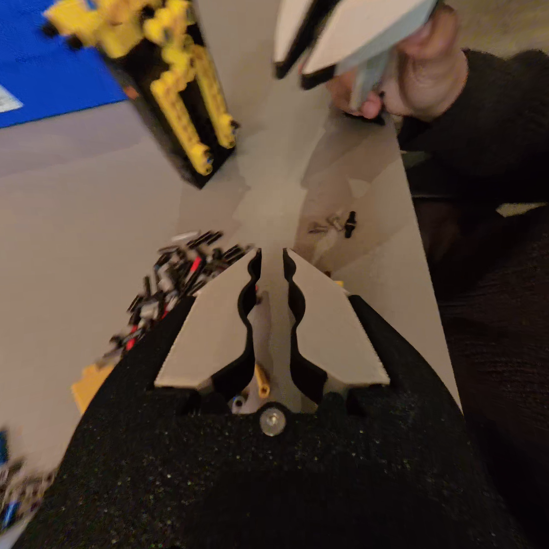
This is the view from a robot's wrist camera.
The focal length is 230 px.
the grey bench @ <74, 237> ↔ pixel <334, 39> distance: 242 millimetres
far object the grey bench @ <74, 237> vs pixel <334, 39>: the grey bench @ <74, 237>
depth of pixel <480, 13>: 1238 millimetres
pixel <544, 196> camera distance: 253 millimetres
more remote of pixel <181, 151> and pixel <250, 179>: pixel <250, 179>
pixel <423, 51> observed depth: 130 millimetres
